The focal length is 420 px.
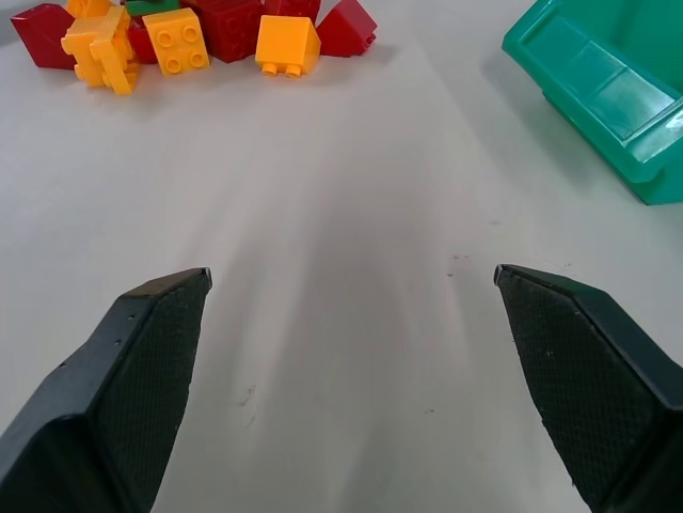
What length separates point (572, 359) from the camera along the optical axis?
0.07m

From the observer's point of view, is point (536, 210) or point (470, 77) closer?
point (536, 210)

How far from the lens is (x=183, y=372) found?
0.08m

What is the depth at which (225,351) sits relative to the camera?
0.428 feet

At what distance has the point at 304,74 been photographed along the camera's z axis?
0.25 metres

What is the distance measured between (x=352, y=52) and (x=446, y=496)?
252mm

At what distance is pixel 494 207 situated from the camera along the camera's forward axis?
17.0 centimetres

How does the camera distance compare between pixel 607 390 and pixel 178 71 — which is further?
pixel 178 71

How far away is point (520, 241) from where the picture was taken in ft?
0.52

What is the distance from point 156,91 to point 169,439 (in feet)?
0.74

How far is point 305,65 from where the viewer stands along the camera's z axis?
24.7cm

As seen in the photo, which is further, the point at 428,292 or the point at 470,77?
the point at 470,77

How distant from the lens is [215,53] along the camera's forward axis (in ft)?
0.89

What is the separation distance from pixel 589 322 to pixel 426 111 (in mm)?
179

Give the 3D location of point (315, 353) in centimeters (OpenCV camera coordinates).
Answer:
(-0.6, 3.0, 12.9)

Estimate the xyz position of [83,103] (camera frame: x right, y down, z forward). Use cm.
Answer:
(-14.3, -8.6, 23.7)

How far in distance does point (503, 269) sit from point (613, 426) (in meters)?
0.05

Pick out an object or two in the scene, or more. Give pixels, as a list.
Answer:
- green block (151, 8)
